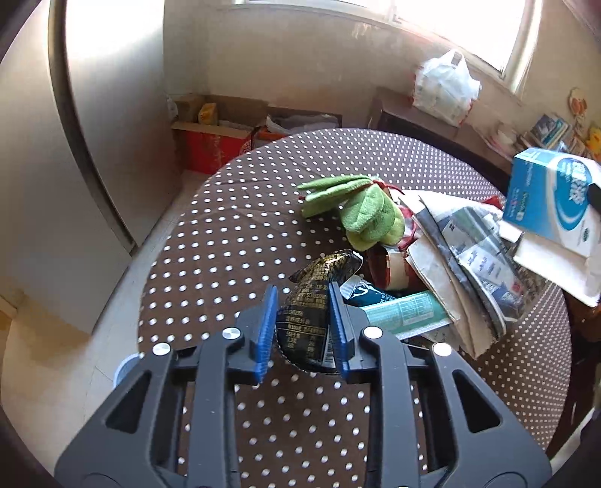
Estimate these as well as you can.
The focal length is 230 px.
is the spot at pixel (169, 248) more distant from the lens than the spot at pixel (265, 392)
Yes
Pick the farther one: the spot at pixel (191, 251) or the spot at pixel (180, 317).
The spot at pixel (191, 251)
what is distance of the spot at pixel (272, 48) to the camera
84.9 cm
